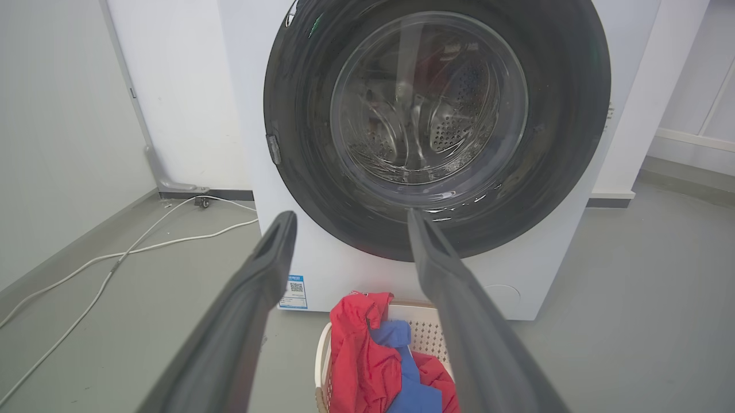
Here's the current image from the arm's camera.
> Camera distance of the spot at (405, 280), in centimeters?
60.7 centimeters
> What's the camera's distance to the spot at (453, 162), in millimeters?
525 millimeters
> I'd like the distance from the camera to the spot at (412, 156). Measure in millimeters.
524 millimeters
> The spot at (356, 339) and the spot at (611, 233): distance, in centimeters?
104.5 centimeters
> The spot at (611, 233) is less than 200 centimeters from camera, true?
Yes
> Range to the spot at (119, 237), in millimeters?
1014 millimeters
